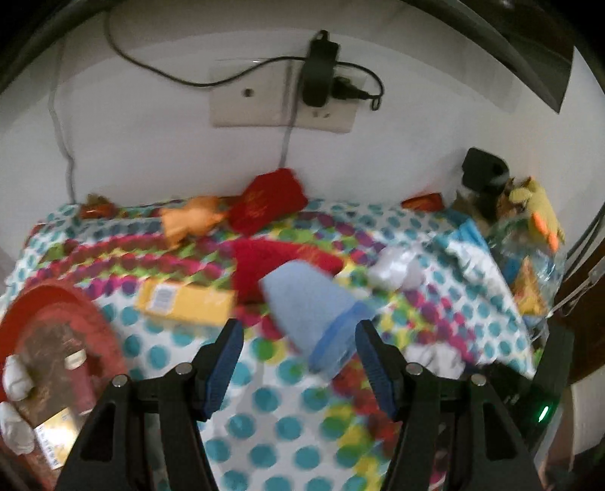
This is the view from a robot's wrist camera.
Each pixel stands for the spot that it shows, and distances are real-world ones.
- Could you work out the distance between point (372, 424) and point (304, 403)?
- 0.070 m
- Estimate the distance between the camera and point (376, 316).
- 0.245 m
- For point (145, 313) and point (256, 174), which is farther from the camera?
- point (256, 174)
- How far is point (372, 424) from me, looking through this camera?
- 0.172 m
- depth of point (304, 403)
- 0.181 m
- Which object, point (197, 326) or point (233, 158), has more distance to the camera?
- point (233, 158)
